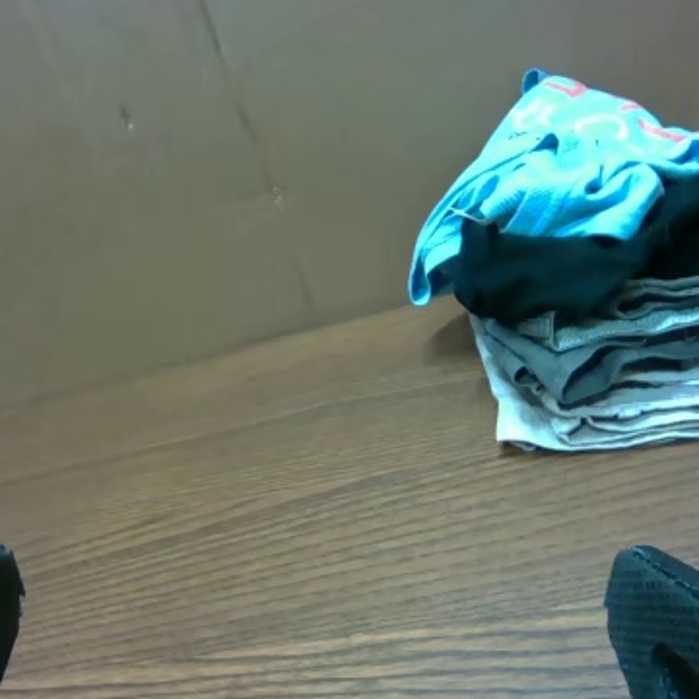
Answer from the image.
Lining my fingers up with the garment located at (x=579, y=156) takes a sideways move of 6 inches to the right.
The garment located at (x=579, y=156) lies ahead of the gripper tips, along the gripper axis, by 12 inches.
